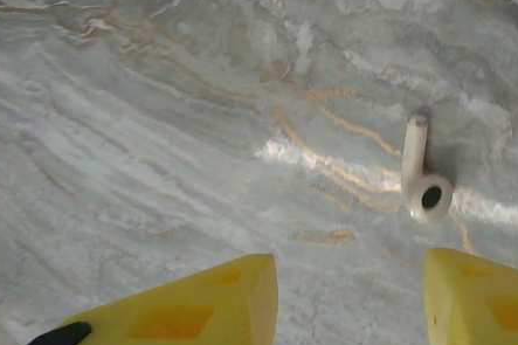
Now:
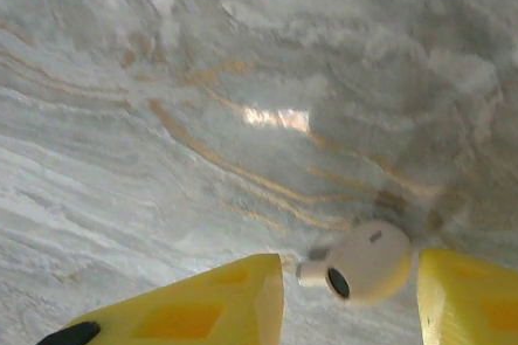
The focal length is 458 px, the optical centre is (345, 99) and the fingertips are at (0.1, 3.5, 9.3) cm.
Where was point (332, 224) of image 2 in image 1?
[384, 208]
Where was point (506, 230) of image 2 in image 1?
[504, 222]
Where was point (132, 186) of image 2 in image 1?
[240, 166]
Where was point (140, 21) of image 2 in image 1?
[283, 54]
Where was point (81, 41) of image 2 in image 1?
[235, 60]
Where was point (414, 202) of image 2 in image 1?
[445, 197]
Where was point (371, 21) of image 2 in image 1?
[438, 76]
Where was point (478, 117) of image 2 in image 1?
[495, 144]
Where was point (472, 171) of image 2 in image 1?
[487, 179]
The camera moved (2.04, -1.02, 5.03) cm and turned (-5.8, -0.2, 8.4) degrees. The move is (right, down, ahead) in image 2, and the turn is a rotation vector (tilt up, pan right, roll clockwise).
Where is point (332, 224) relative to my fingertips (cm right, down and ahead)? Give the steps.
Match in image 1: (384, 208)
Lens distortion: small
With the camera's turn undone = (384, 208) rotated by (5.8, 0.2, -8.4) degrees = (397, 153)
Shift in y = 153 - 224 = -71 px
Pixels from centre = 153 - 99 = 54 px
Depth = (focal length * move down - pixels from centre * move ahead) / shift = (458 * (-1.02) - 54 * 5.03) / (-71) = (-467.16 - 271.62) / (-71) = -738.78 / (-71) = 10.4 cm
Right of the camera = (x - centre x) * depth / focal length = (332 - 345) * 10.4 / 458 = -0.3 cm
Down from the camera = (y - centre y) * depth / focal length = (224 - 99) * 10.4 / 458 = 2.8 cm
Offset = (right, down, depth) - fingertips = (-0.3, 2.8, 10.4) - (0.1, 3.5, 9.3) = (-0.4, -0.7, 1.1) cm
Would closing now pinch that exact spot? maybe
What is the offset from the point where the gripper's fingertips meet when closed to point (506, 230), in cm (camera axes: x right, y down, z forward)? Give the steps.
Match in image 1: (504, 222)
Lens distortion: small
With the camera's turn undone = (504, 222) rotated by (5.8, 0.2, -8.4) degrees = (515, 150)
Shift in y = 150 - 230 = -80 px
Pixels from centre = 150 - 99 = 51 px
Depth = (focal length * move down - pixels from centre * move ahead) / shift = (458 * (-1.02) - 51 * 5.03) / (-80) = (-467.16 - 256.53) / (-80) = -723.69 / (-80) = 9.0 cm
Right of the camera = (x - centre x) * depth / focal length = (506 - 345) * 9.0 / 458 = 3.2 cm
Down from the camera = (y - centre y) * depth / focal length = (230 - 99) * 9.0 / 458 = 2.6 cm
Offset = (right, down, depth) - fingertips = (3.2, 2.6, 9.0) - (0.1, 3.5, 9.3) = (3.1, -0.9, -0.3) cm
Would closing now pinch that exact spot? maybe
